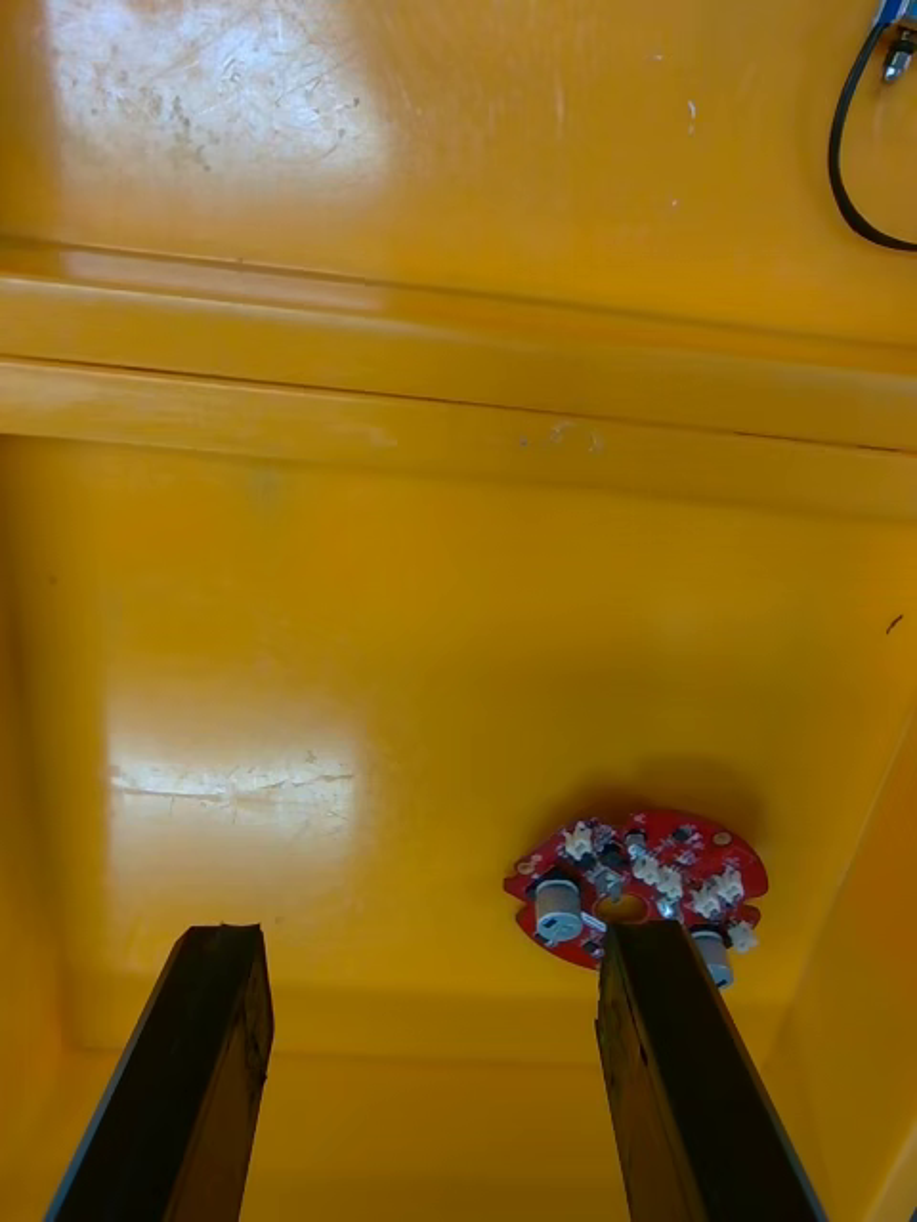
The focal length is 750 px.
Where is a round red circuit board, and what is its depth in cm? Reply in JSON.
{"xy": [696, 871], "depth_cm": 26.5}
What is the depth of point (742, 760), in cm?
26.4
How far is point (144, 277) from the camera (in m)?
0.17
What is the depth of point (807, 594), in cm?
24.0
